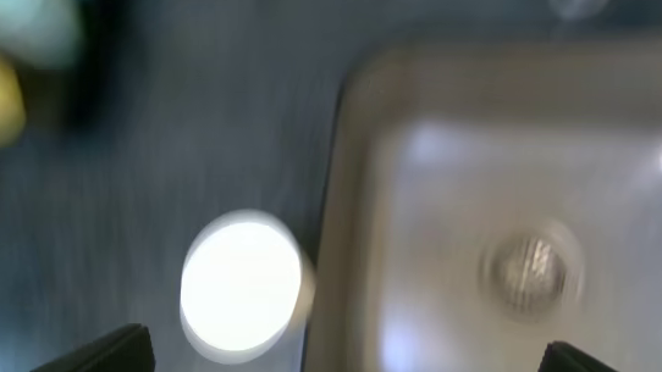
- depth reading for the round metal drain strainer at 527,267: 33.8 centimetres
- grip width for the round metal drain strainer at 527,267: 6.1 centimetres
